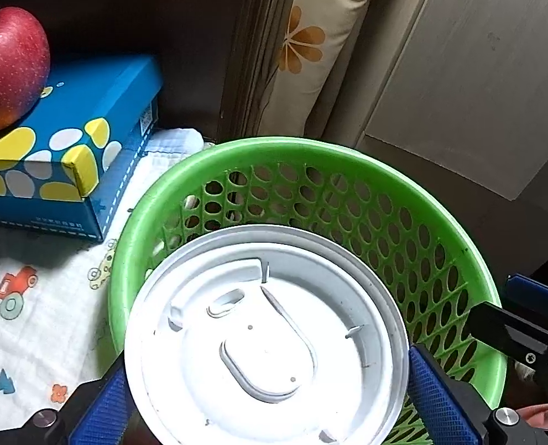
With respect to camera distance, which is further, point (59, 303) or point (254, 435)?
point (59, 303)

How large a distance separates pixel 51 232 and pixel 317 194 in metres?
0.229

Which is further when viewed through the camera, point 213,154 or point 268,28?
point 268,28

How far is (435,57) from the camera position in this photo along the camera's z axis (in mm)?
434

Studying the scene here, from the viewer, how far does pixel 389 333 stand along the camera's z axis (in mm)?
112

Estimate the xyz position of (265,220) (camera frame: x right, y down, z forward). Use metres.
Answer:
(-0.008, -0.002, 0.319)

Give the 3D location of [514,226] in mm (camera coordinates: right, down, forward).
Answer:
(576, -5, 670)

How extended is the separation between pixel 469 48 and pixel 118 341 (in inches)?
21.90

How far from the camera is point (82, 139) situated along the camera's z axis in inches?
7.00

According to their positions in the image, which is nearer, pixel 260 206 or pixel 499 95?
pixel 260 206

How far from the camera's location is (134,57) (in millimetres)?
252

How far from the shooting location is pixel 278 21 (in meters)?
0.528

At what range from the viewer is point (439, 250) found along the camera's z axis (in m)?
0.272

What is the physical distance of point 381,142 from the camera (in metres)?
0.571

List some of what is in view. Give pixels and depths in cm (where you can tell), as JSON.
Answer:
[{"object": "green mesh basket", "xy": [329, 167]}, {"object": "white round plastic lid", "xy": [264, 354], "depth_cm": 10.9}, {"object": "blue spotted box", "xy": [42, 155], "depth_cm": 16.5}]

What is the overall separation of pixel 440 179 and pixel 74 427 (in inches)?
26.45

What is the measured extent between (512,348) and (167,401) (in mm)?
138

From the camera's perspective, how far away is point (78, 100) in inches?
8.02
